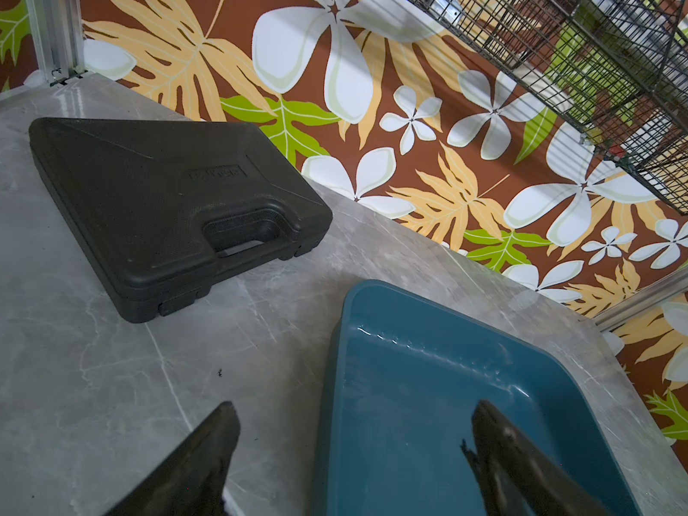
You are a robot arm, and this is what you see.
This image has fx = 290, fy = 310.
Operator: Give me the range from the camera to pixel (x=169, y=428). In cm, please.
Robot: roughly 22.2 centimeters
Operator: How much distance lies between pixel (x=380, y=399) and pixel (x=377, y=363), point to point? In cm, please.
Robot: roughly 3.6 centimeters
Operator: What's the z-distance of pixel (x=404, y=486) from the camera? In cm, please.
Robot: roughly 26.6 centimeters
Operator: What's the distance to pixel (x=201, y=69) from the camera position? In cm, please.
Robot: roughly 43.9 centimeters
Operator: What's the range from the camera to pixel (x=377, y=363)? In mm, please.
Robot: roughly 328 millimeters
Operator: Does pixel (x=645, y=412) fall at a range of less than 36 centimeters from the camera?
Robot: no
